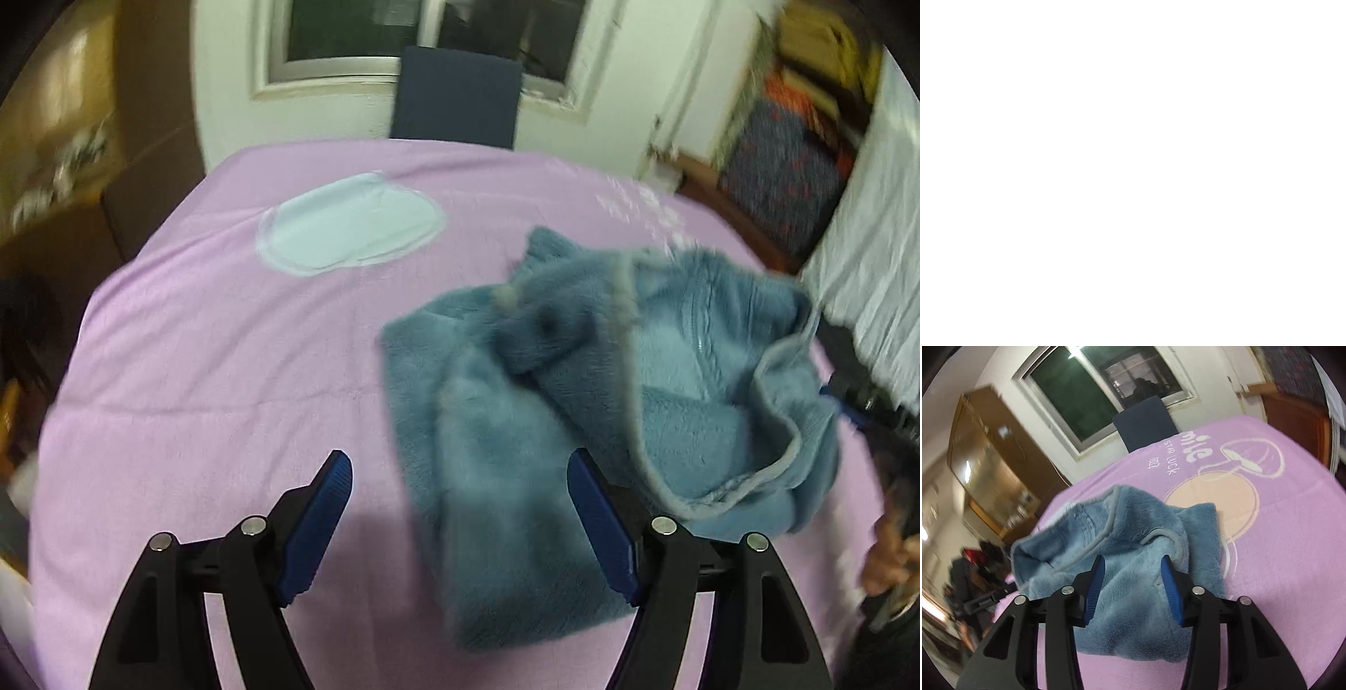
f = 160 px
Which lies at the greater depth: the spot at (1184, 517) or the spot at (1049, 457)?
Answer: The spot at (1049, 457).
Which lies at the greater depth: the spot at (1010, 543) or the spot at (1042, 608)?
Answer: The spot at (1010, 543).
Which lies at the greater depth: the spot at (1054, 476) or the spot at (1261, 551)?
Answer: The spot at (1054, 476).
